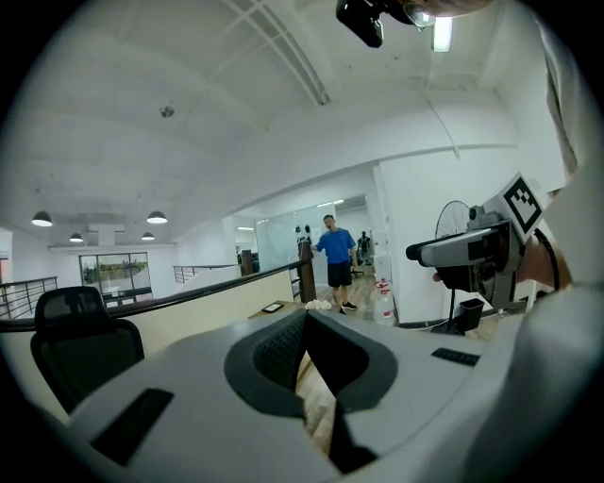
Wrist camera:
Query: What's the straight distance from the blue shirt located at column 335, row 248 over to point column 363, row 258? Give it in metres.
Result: about 2.09 m
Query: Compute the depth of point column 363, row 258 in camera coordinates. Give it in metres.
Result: about 4.10 m
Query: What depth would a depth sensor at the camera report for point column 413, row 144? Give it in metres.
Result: about 1.31 m
